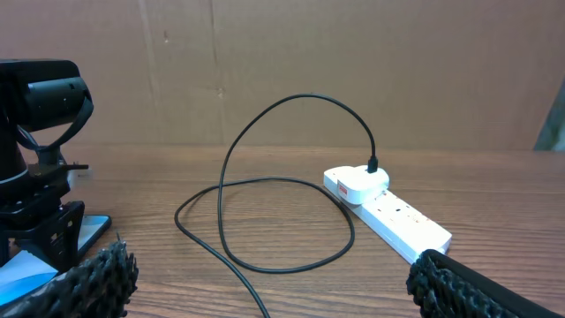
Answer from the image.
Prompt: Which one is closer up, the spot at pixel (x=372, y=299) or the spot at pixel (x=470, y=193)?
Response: the spot at pixel (x=372, y=299)

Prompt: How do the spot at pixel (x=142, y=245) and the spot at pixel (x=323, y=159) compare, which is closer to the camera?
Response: the spot at pixel (x=142, y=245)

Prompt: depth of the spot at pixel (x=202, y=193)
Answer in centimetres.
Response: approx. 47 centimeters

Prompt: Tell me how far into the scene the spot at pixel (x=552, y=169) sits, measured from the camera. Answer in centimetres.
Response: approx. 52 centimeters

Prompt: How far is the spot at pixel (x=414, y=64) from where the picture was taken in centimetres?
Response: approx. 55 centimeters

